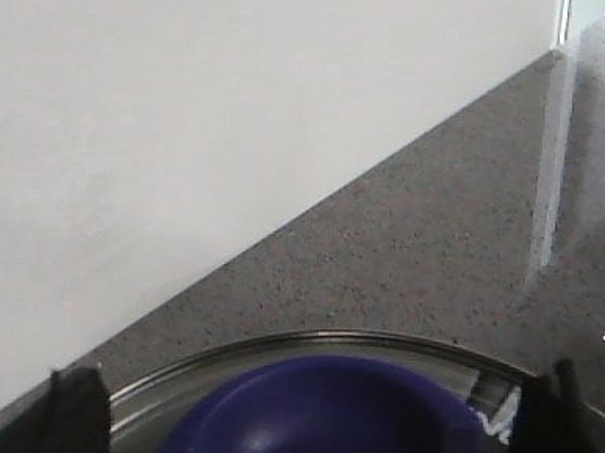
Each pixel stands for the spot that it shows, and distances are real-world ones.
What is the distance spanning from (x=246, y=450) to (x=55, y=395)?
4.5 centimetres

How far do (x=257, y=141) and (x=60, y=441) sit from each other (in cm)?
39.1

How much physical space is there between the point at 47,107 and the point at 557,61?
512 millimetres

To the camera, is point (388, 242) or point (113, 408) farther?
point (388, 242)

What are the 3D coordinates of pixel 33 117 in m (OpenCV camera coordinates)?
(-0.123, -0.050, 0.355)

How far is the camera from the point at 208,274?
1.599 ft

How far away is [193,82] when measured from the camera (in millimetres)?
416

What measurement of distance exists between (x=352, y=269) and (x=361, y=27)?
16.0 cm

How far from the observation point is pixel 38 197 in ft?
1.226

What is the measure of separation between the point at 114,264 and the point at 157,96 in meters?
0.096

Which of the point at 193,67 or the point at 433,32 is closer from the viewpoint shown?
the point at 193,67

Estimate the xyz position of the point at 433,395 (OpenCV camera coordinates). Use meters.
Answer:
(0.023, 0.030, 0.136)

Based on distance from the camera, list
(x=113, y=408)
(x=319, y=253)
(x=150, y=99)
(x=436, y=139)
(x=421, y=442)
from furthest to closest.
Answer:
(x=436, y=139) > (x=319, y=253) > (x=150, y=99) > (x=113, y=408) > (x=421, y=442)

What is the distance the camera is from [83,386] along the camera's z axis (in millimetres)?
102

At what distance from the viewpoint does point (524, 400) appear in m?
0.106

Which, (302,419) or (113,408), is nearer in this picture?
(302,419)

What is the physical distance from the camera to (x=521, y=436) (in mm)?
108

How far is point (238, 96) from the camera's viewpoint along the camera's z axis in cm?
44.4

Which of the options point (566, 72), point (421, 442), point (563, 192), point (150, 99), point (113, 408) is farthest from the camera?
point (566, 72)

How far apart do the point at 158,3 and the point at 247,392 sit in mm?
284

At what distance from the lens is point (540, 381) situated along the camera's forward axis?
111 mm

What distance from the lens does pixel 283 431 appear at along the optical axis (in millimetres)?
138

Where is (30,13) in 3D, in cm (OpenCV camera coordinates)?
(-11.8, -9.2, 33.6)
